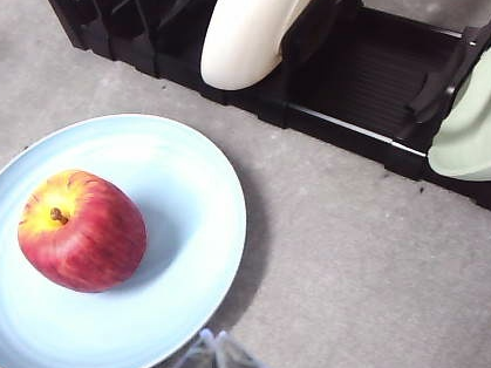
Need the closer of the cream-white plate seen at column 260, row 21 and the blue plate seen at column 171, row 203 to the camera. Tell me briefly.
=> the cream-white plate
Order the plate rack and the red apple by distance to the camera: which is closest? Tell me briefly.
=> The red apple is closer.
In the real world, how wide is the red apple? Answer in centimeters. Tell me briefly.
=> Best guess: 7.5cm.
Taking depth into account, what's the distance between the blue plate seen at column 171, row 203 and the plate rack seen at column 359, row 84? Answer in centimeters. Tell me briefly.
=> Roughly 16.2cm in a straight line.
